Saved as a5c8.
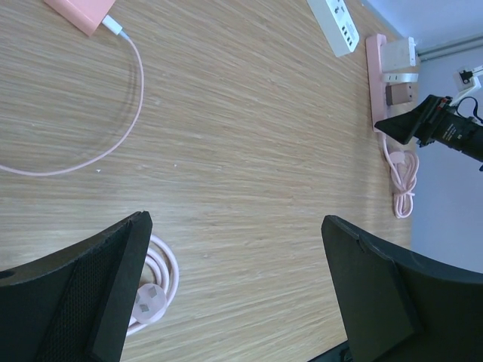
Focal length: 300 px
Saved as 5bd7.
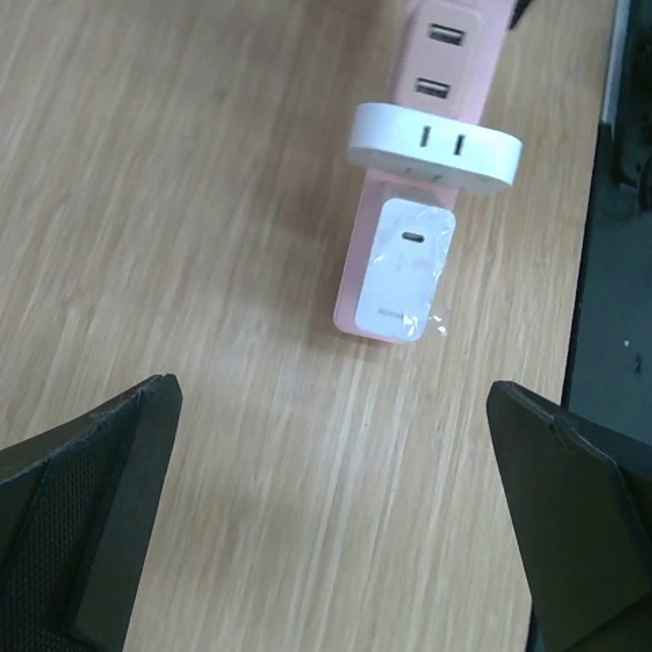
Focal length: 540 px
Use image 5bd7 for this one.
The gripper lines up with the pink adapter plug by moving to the right.
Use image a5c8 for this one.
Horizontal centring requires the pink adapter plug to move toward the right.
